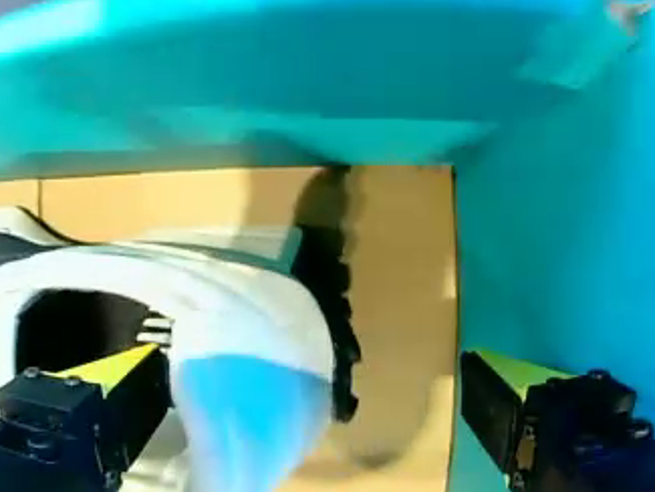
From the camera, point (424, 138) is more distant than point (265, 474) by 0.059 meters.
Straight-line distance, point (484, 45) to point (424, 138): 0.071 meters.
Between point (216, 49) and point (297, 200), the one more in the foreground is point (216, 49).
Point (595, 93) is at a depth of 0.071 meters.
